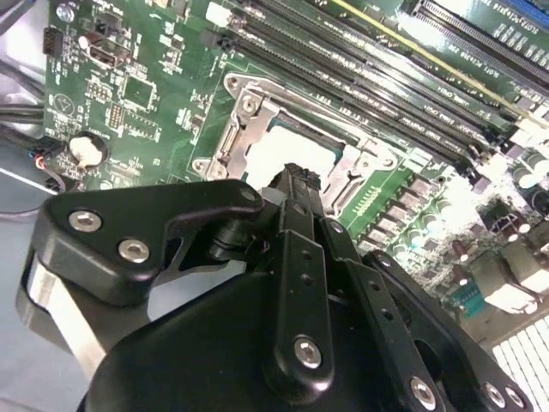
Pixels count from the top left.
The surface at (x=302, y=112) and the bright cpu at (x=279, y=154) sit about 2.5 centimetres from each other.
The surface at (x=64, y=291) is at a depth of 6.7 centimetres.
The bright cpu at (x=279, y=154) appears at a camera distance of 18.6 centimetres.
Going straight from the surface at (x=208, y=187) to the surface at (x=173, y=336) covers 5.0 centimetres.
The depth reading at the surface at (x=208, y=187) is 10.2 centimetres.
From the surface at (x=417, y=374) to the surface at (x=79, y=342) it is 6.7 centimetres.
